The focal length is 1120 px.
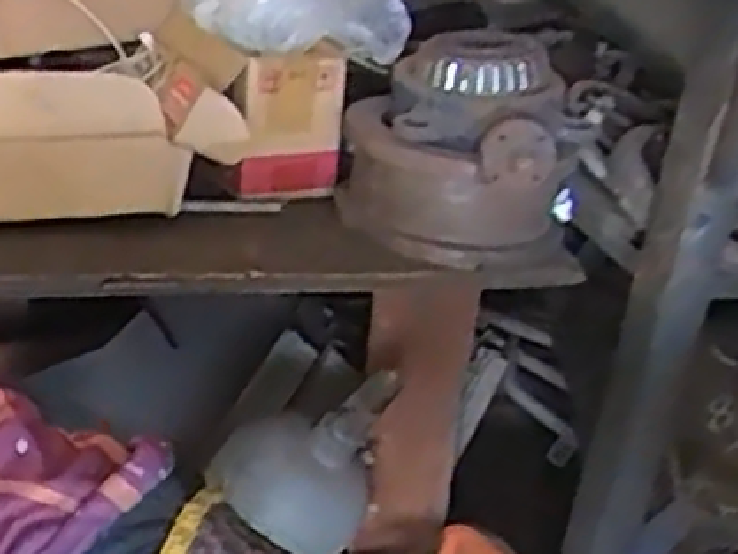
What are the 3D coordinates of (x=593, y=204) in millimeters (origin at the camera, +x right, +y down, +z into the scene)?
(224, -72, 1127)

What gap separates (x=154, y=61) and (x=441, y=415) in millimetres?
459

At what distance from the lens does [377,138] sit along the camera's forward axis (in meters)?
1.03

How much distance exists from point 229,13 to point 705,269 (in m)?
0.54

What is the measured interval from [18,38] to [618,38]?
2.481ft

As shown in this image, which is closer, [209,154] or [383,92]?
[209,154]

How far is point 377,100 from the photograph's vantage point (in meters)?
1.12

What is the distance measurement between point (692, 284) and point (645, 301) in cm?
5.2

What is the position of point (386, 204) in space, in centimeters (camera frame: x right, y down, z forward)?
(1.6, -6.5, 101.3)

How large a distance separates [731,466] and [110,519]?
1084 millimetres

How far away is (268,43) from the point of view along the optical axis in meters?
1.11

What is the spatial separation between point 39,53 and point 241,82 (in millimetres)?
291

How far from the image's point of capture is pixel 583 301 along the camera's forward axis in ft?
4.92

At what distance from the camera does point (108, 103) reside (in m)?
0.99

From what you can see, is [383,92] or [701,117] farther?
[383,92]

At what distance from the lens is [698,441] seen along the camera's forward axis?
1302 millimetres

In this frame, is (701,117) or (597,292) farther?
(597,292)

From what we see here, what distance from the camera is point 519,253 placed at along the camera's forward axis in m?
1.03

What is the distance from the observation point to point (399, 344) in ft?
3.45

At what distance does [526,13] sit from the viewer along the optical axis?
68.26 inches

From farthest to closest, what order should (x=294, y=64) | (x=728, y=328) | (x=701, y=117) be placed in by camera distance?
(x=728, y=328) → (x=294, y=64) → (x=701, y=117)

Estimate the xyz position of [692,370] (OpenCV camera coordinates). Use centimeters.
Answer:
(37.6, 10.9, 131.7)

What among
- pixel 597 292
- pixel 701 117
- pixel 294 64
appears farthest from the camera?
pixel 597 292
